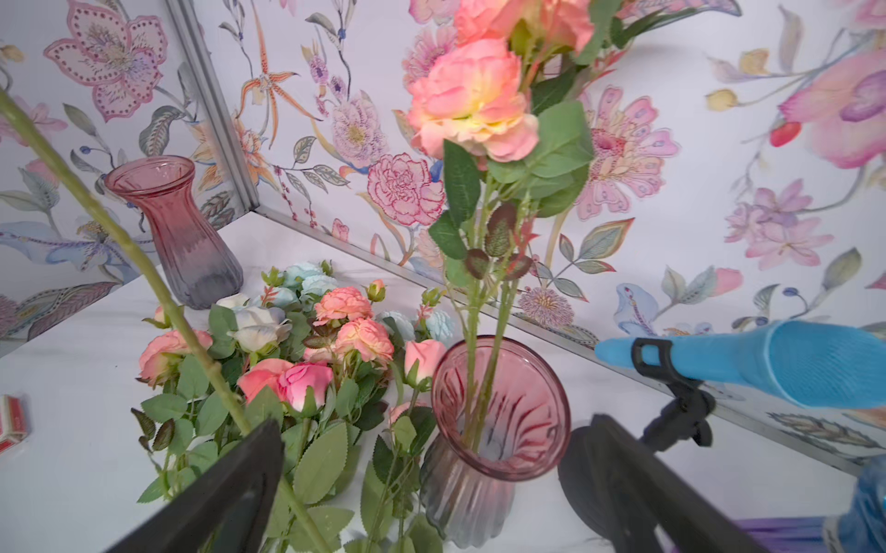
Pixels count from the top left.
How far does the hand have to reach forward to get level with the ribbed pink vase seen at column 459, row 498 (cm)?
The ribbed pink vase seen at column 459, row 498: 9.2 cm.
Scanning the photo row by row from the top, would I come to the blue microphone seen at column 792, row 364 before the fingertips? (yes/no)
Yes.
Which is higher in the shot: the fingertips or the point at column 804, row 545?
The fingertips are higher in the shot.
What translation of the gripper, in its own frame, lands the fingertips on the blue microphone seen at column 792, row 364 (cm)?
The fingertips will meet the blue microphone seen at column 792, row 364 after a gripper-frame move of 21.0 cm right, 4.2 cm down and 7.7 cm forward.
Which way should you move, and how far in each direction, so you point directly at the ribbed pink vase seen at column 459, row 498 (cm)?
Move 2.2 cm right and 19.9 cm down to align with the ribbed pink vase seen at column 459, row 498.
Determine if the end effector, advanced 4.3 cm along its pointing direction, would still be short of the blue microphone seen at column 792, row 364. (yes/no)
yes
